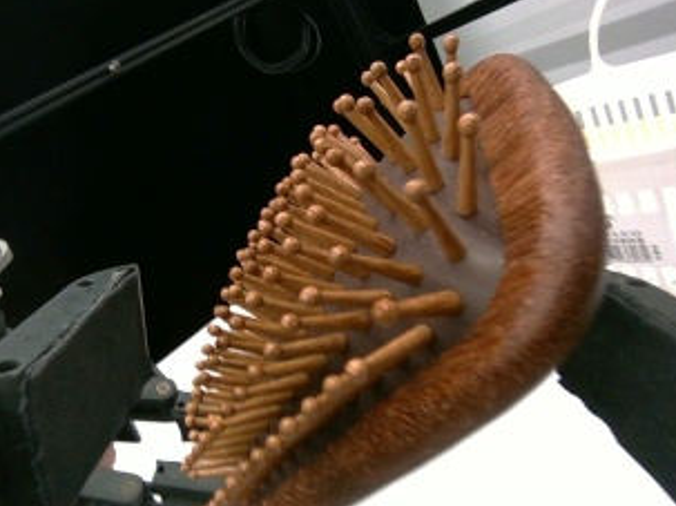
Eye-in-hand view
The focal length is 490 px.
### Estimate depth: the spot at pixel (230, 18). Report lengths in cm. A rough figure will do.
It's 136 centimetres away.

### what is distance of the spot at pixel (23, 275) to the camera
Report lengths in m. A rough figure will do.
Looks like 1.14 metres.

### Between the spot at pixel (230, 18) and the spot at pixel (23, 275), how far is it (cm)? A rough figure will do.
It comes to 89 centimetres.

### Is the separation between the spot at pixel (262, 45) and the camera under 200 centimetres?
Yes.

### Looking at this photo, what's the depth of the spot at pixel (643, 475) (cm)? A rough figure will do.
Approximately 19 centimetres.

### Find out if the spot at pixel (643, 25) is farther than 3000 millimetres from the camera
No.

